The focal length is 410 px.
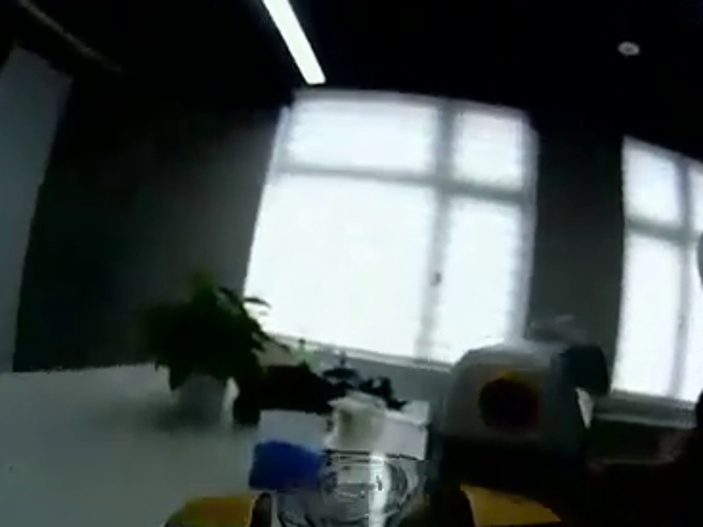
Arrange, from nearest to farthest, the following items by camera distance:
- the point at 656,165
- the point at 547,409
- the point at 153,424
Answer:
the point at 547,409, the point at 153,424, the point at 656,165

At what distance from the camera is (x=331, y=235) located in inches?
97.71

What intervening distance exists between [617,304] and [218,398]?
2290 mm

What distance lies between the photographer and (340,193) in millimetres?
2529

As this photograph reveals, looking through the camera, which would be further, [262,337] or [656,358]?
[656,358]

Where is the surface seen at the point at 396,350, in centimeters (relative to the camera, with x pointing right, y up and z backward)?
(26.3, -50.2, -230.9)

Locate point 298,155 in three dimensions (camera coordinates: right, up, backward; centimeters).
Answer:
(-34.2, 72.0, -261.3)

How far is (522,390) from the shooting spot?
163mm

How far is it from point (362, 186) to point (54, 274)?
240.4 cm

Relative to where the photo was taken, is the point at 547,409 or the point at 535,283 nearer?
the point at 547,409

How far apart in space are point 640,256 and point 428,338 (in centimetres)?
150.9

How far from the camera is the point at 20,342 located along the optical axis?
246.0cm

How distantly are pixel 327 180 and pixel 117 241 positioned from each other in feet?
5.060

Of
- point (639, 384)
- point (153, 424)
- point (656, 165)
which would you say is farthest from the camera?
point (656, 165)

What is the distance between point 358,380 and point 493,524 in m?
1.504

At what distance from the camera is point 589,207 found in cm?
224.2

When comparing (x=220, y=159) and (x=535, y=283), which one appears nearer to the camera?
(x=535, y=283)

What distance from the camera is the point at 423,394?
213.8cm

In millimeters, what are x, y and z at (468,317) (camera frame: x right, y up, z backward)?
(686, -307, -2282)

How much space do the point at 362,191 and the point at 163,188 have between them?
1.379m

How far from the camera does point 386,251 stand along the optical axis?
7.957ft

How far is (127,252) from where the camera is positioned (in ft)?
8.286

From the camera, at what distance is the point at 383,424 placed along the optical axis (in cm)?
119.1
